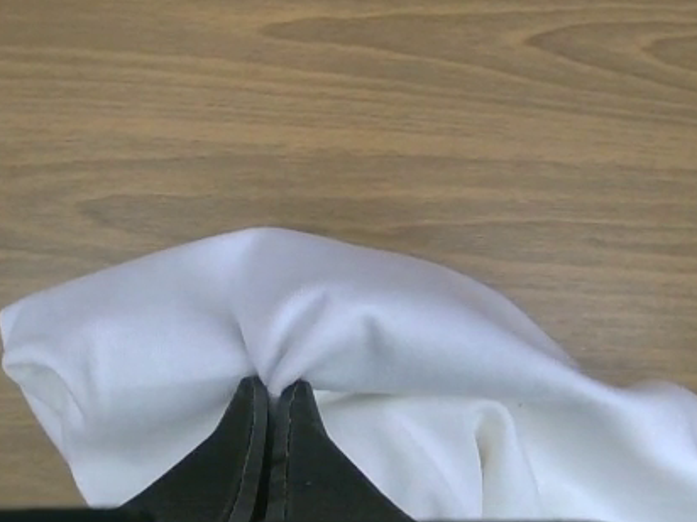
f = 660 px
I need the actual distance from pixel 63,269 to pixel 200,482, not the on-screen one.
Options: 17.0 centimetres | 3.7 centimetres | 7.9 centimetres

17.0 centimetres

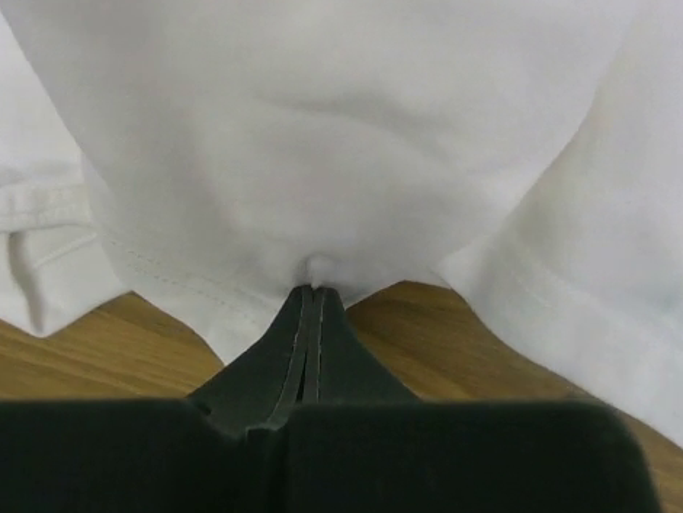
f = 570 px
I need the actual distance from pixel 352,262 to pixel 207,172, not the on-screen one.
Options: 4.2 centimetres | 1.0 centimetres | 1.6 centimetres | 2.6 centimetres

4.2 centimetres

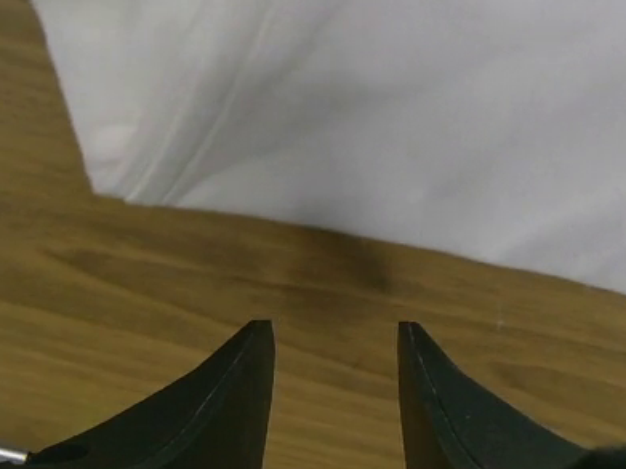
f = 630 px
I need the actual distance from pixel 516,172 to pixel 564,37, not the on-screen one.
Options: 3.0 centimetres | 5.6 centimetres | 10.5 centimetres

3.0 centimetres

